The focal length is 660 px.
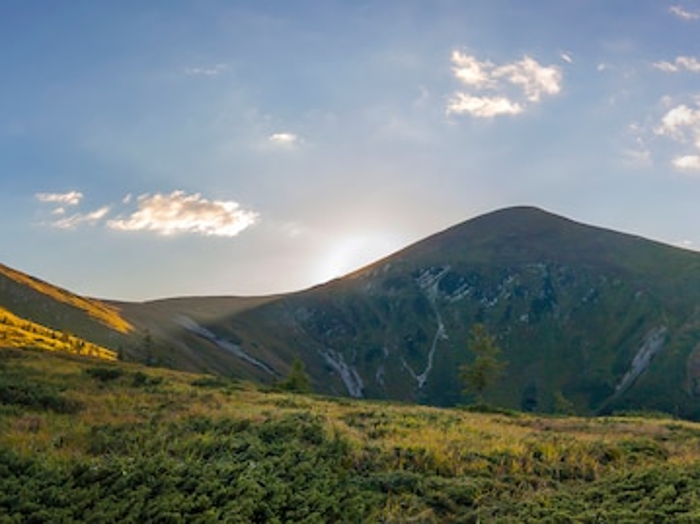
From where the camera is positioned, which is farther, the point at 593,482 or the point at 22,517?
the point at 593,482

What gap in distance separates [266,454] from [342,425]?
10.1 metres

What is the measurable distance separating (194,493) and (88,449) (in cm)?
615

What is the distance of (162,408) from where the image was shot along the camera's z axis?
100 feet

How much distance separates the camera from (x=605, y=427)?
37.4 meters

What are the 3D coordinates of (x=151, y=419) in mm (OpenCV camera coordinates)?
(-7478, 5961, 25210)

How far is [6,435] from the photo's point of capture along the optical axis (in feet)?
60.2

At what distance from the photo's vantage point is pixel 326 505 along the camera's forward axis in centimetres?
1391

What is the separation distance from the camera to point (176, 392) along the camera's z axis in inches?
1522

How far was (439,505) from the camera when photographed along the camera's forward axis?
50.8ft

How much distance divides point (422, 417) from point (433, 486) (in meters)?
20.6

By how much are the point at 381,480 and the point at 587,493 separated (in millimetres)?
5073

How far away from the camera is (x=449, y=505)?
15422mm

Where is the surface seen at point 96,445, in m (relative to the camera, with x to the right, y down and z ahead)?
(-6.85, 4.97, 18.17)

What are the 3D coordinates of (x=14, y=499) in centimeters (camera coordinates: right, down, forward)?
(-592, 421, 1191)

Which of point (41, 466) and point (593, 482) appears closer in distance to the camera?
point (41, 466)

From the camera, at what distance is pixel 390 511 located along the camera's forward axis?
47.9ft

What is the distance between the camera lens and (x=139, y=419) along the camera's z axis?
25.4 meters

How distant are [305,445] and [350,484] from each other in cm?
384

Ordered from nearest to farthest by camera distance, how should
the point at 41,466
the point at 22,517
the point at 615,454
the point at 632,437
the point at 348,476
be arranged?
the point at 22,517
the point at 41,466
the point at 348,476
the point at 615,454
the point at 632,437

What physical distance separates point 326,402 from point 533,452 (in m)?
25.1

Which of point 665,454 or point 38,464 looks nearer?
point 38,464

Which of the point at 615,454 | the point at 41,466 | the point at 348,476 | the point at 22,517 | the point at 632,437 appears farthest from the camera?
the point at 632,437
